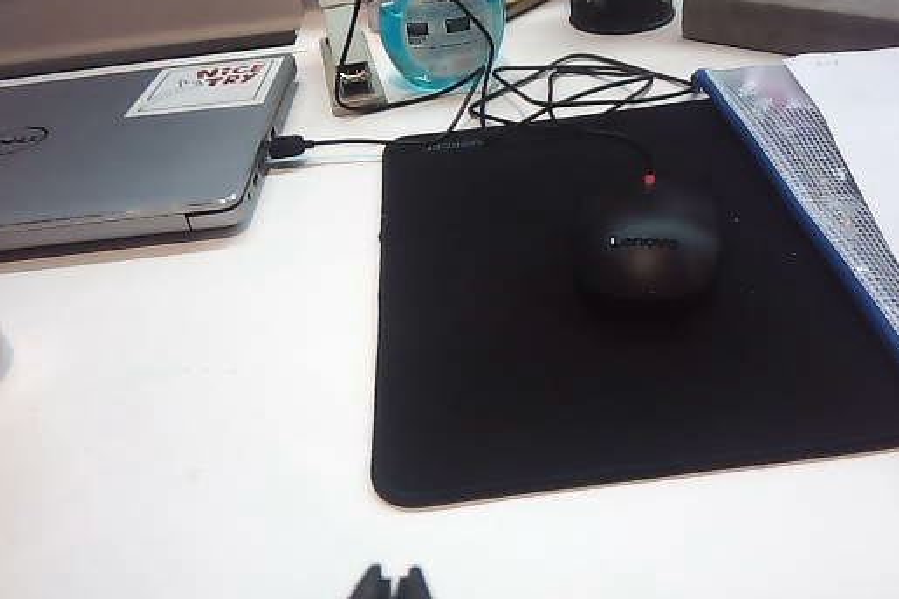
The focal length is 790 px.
Q1. How wide is the mouse located at column 648, row 241 from the gripper's point of view in mm?
A1. 59

